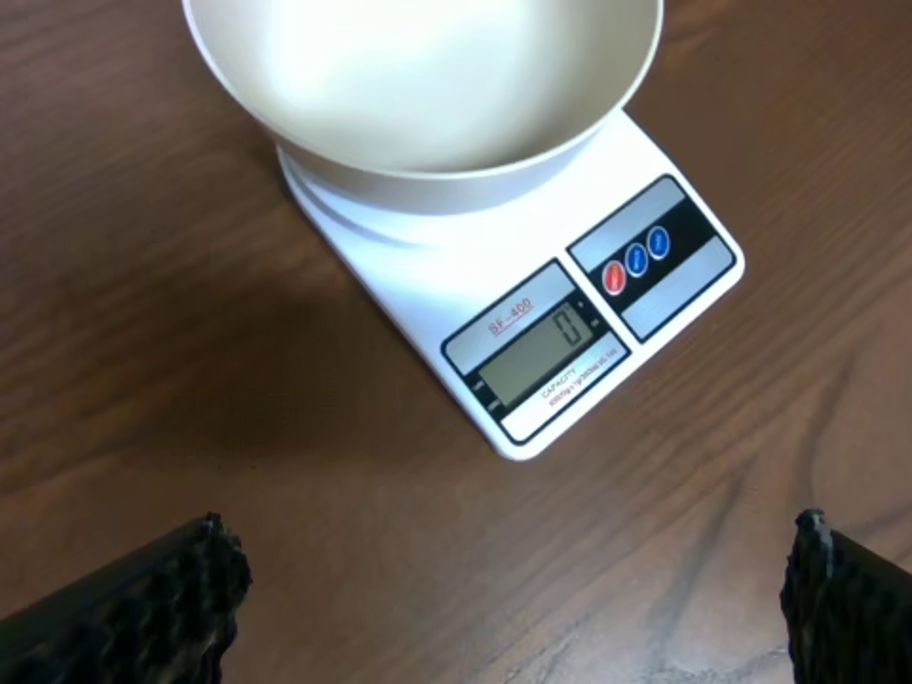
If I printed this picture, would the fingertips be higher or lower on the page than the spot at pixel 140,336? lower
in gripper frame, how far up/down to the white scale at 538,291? down 3.0 centimeters
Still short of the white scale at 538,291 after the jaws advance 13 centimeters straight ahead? yes
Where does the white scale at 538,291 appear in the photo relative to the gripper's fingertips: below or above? above
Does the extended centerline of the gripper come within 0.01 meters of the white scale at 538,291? no
